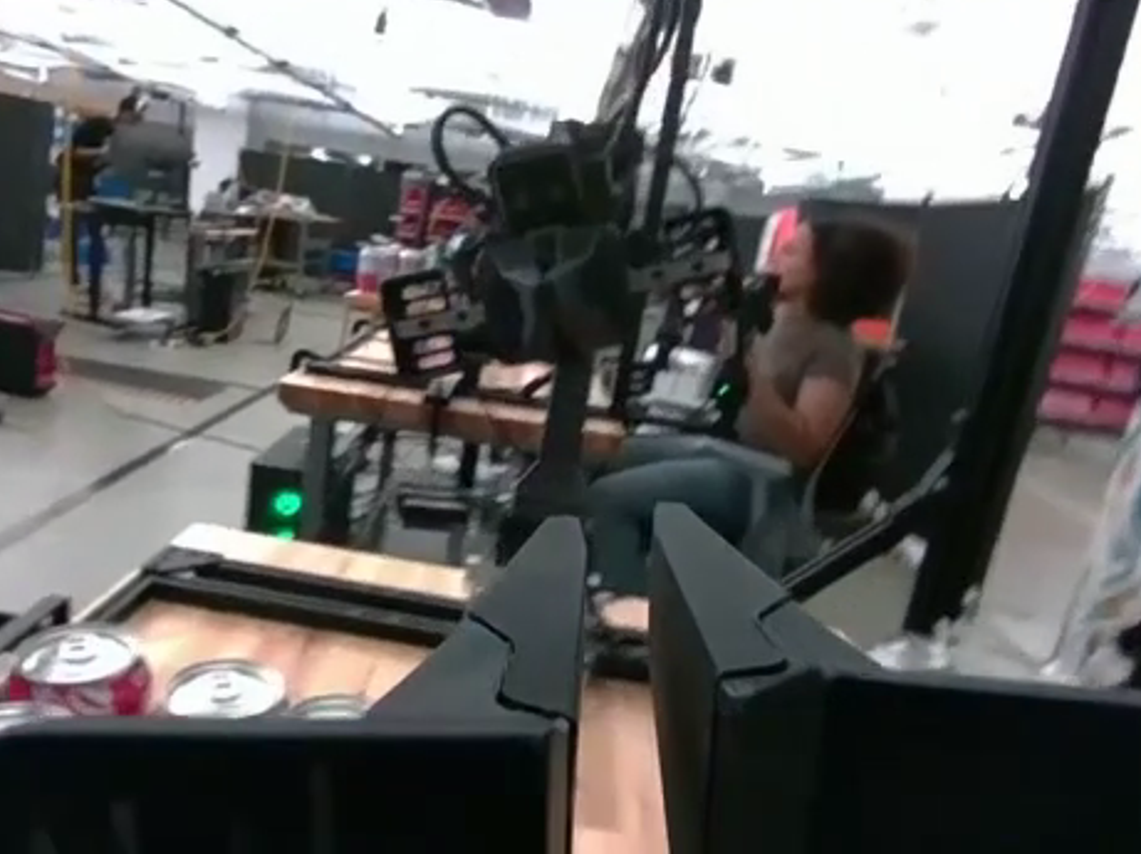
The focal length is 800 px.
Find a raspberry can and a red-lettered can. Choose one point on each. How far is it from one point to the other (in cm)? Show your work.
Raspberry can: pixel (233, 689), depth ≈ 37.5 cm
Red-lettered can: pixel (85, 672), depth ≈ 36.9 cm
Difference across the image ≈ 6.8 cm
Depth difference = 37.5 − 36.9 = 0.6 cm
Straight-line distance = √(difference across the image² + depth difference²) = √(6.8² + 0.6²) = 6.8 cm
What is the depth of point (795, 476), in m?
2.06
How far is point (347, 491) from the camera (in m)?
2.21
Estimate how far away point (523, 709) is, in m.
0.06
